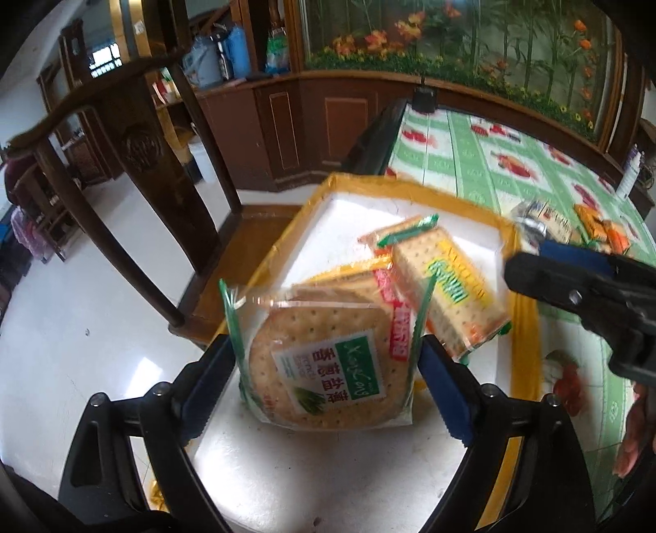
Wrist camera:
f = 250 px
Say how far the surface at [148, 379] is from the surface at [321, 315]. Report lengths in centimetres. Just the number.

116.6

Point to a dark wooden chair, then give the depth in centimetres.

[135, 144], 32.1 cm

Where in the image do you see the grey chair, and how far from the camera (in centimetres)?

not in this picture

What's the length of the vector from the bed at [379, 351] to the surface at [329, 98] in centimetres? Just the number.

no bed in this image

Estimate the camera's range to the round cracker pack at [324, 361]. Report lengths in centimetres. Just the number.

10.0

